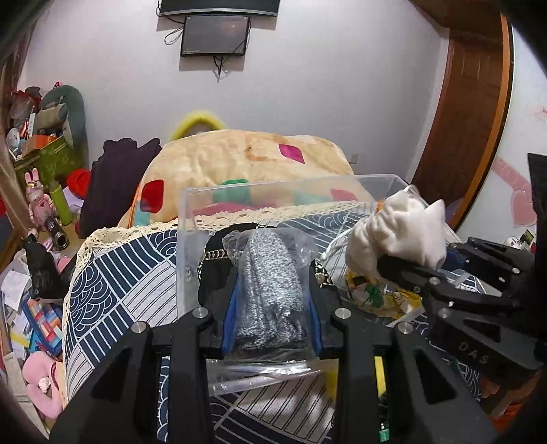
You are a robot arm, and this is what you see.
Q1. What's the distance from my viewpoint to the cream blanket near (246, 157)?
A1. 60.0cm

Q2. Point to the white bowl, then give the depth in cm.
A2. I can't spot any white bowl.

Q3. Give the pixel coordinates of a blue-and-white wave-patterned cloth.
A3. (119, 273)

